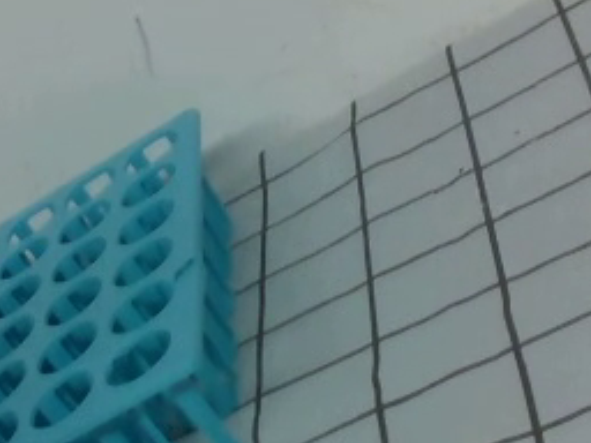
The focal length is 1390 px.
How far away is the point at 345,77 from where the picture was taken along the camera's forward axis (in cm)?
62.9

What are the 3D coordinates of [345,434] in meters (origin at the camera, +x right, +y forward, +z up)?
(0.016, 0.444, -0.068)

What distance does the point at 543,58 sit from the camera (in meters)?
0.565

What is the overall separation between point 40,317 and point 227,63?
0.166 meters

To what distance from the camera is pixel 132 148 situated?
601 mm

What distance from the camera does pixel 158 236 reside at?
51.8 centimetres

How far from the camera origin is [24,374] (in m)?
0.506

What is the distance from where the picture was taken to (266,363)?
19.74 inches

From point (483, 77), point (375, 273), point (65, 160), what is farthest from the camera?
point (65, 160)

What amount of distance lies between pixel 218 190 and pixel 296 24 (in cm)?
8.1

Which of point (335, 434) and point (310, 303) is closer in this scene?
point (335, 434)

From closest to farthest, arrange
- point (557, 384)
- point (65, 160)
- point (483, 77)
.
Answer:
point (557, 384), point (483, 77), point (65, 160)

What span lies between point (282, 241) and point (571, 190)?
0.126m

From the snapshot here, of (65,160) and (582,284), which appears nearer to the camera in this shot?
(582,284)

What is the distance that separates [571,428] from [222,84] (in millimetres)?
288

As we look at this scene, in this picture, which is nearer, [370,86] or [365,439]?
[365,439]

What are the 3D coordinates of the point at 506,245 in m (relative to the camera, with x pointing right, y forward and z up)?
(0.070, 0.480, -0.009)

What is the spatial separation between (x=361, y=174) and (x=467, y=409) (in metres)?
0.169

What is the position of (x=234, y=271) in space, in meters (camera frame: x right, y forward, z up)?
(-0.025, 0.568, -0.020)

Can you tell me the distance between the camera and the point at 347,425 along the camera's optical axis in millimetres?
448

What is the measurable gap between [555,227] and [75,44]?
252 millimetres

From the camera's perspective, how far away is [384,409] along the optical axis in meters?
0.444

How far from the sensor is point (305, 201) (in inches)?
22.87
